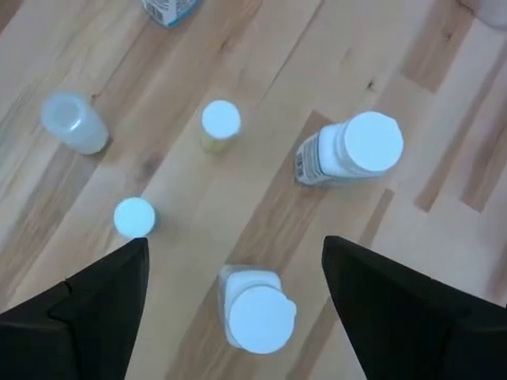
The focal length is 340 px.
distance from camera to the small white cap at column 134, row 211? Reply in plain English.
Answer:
0.220 m or so.
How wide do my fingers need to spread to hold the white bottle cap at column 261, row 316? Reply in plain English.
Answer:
roughly 0.038 m
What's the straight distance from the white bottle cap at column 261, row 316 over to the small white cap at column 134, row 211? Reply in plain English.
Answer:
Approximately 0.100 m.
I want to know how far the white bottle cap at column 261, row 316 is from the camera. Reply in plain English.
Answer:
0.197 m.
